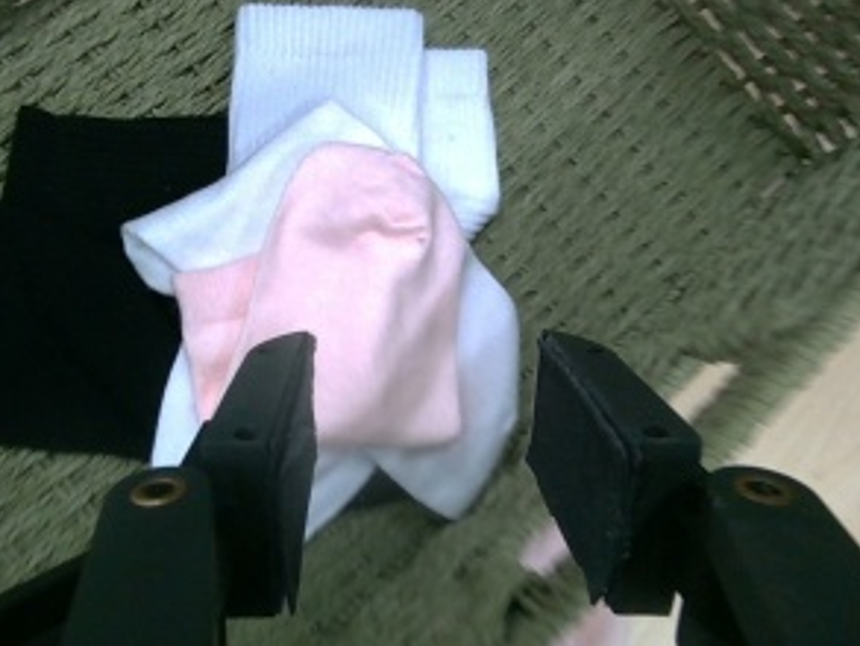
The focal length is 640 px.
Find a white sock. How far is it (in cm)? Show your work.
Location: (456, 118)
Edge pixels: (421, 143), (494, 143)
Size in pixels = 494 − 421 = 73 px
True size ≈ 2.9 cm
Depth = focal length × true size ÷ size in pixels = 640 × 2.9 ÷ 73 = 25.4 cm
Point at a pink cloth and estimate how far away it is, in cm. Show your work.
Location: (353, 277)
Edge pixels: (177, 289), (455, 298)
Size in pixels = √((455 − 177)² + (298 − 289)²) = 278 px
True size ≈ 9.0 cm
Depth = focal length × true size ÷ size in pixels = 640 × 9.0 ÷ 278 = 20.7 cm
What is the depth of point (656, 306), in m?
0.259
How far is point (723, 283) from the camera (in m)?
0.223
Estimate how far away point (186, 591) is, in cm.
5.5
